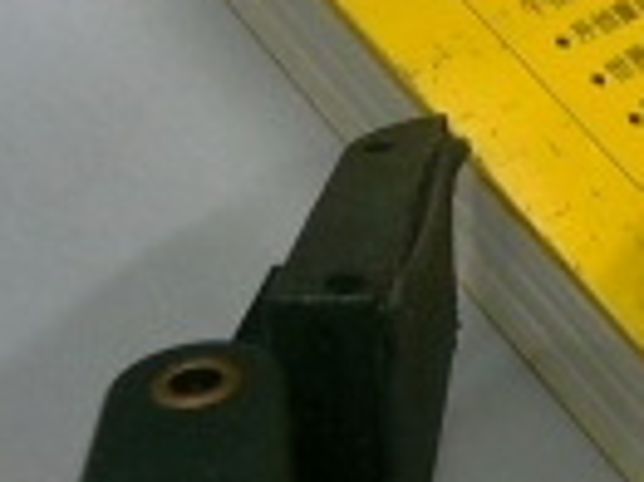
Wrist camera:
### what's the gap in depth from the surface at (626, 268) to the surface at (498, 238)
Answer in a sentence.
Along the optical axis, the surface at (498, 238) is offset behind the surface at (626, 268) by 0.021 metres.

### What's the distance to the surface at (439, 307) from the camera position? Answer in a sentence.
In this image, the depth of the surface at (439, 307) is roughly 0.087 metres.

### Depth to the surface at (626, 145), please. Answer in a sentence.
The z-distance from the camera to the surface at (626, 145) is 0.101 metres.

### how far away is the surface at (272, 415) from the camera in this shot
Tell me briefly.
The depth of the surface at (272, 415) is 0.065 metres.

